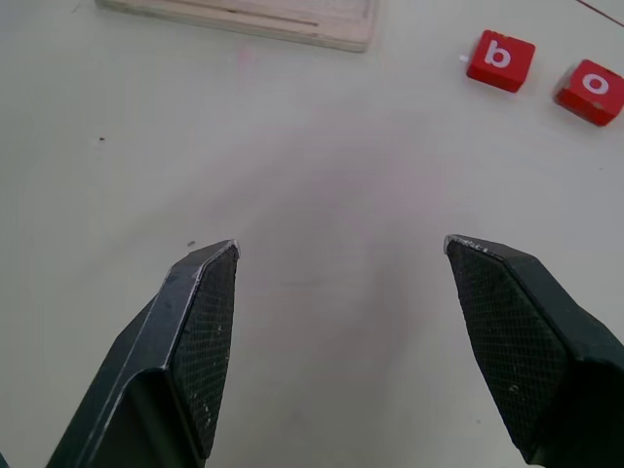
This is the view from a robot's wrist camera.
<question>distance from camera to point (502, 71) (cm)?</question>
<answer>19.9 cm</answer>
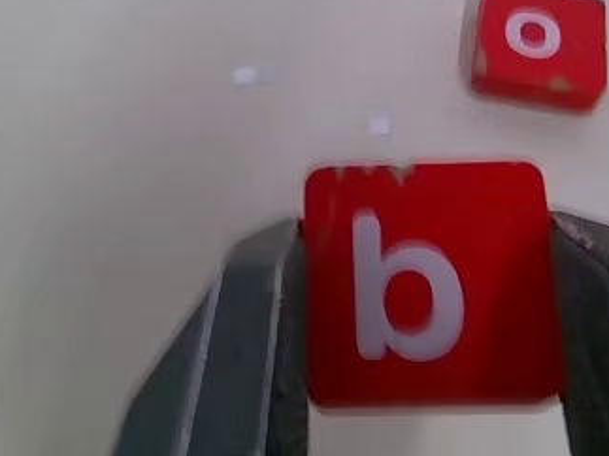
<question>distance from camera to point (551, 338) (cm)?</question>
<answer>9.2 cm</answer>
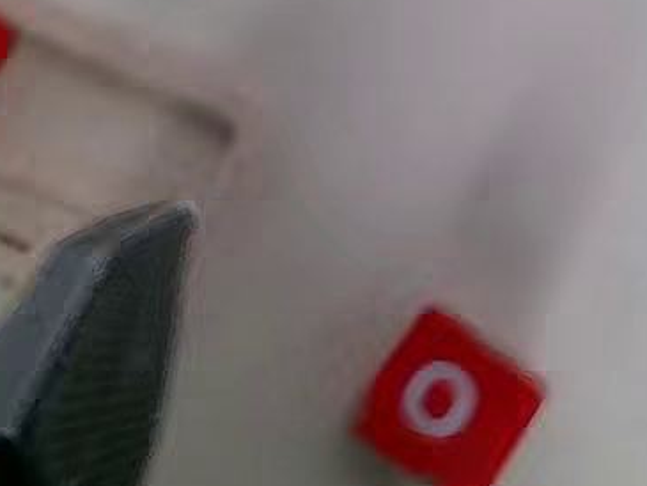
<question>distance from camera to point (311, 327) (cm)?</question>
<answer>14.0 cm</answer>
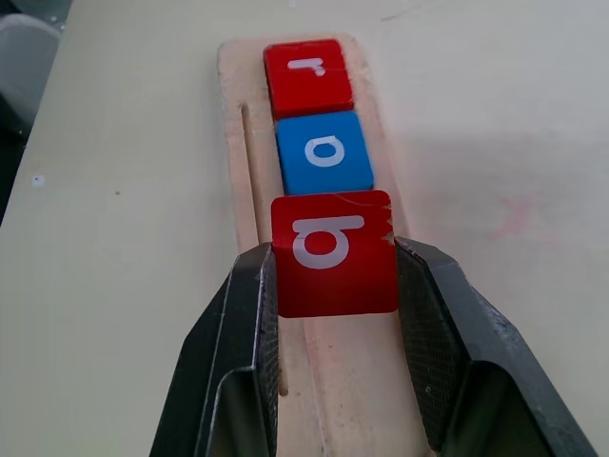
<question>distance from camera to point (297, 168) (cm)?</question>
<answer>13.0 cm</answer>
